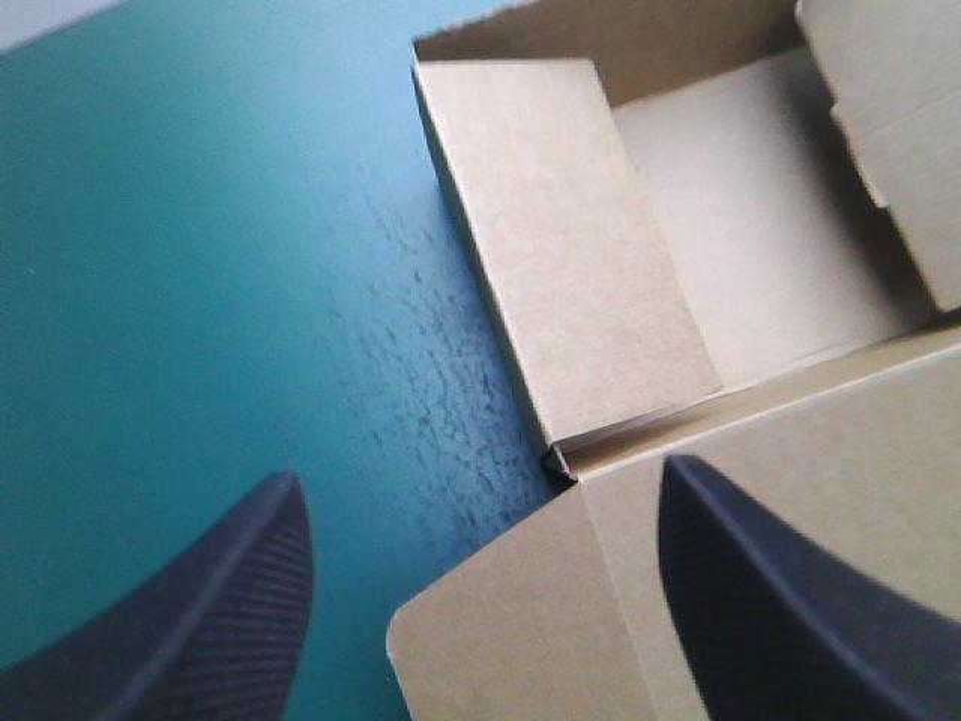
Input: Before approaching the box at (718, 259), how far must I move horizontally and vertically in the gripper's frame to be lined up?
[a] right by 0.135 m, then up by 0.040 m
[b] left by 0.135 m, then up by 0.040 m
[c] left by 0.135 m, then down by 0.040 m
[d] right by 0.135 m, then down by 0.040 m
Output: d
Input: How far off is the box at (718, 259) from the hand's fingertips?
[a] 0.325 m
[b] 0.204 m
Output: a
